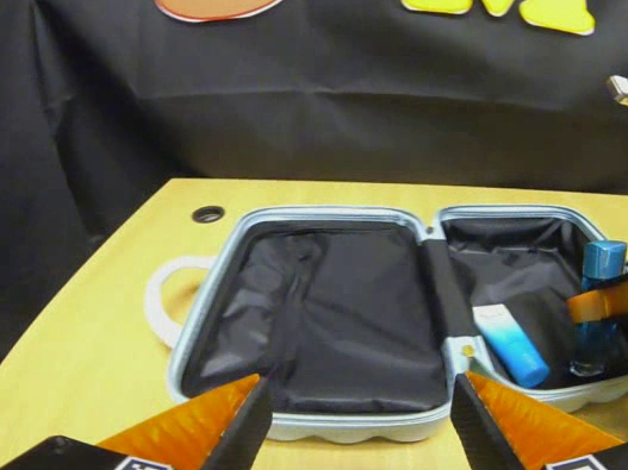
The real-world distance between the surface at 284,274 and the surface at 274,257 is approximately 0.03m.
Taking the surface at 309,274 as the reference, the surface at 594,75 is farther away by 0.08m.
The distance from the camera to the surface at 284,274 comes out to 0.37m.
